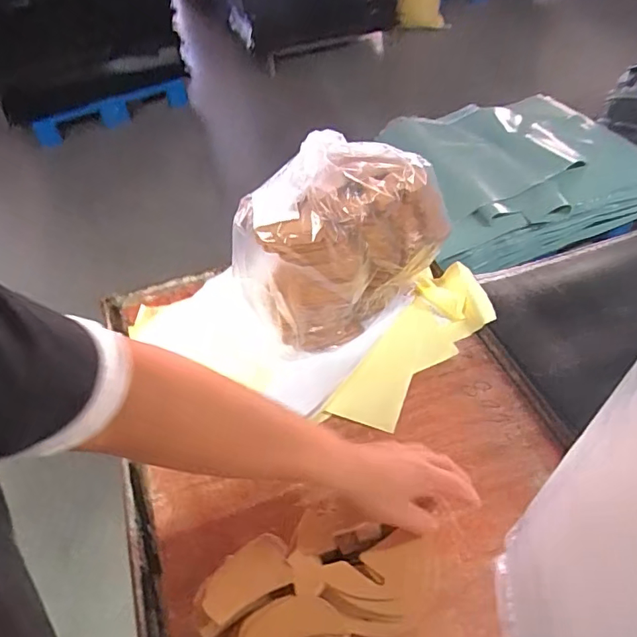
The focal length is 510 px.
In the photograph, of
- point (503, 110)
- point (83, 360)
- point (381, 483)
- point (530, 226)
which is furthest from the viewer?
point (503, 110)

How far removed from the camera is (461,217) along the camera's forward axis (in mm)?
1462

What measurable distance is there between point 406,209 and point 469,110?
4.448 ft

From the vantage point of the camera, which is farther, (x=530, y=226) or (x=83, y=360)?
(x=530, y=226)

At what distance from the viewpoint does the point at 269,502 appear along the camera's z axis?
56.7cm

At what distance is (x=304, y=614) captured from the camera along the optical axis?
415 millimetres

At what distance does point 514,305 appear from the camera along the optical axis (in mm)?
1252

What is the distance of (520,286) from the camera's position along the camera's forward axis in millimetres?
1274

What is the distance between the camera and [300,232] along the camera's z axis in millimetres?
532

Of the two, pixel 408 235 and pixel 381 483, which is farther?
pixel 408 235

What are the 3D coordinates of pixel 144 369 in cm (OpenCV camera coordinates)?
(-11.4, 3.4, 33.0)

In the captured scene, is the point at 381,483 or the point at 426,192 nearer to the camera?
the point at 381,483

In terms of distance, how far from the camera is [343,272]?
0.575 metres

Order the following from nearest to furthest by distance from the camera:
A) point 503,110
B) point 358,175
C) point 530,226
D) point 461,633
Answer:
point 461,633
point 358,175
point 530,226
point 503,110

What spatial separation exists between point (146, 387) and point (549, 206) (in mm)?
1387

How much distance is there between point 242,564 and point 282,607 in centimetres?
4.9

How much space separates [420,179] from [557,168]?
3.974 ft

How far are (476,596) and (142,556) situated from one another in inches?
13.86

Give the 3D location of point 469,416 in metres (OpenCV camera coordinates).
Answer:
(0.185, 0.121, 0.621)

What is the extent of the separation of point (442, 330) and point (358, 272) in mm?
184

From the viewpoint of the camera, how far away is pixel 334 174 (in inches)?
21.78

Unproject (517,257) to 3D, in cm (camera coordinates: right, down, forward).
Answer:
(58.8, -17.9, 149.5)

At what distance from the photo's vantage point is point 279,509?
560 mm
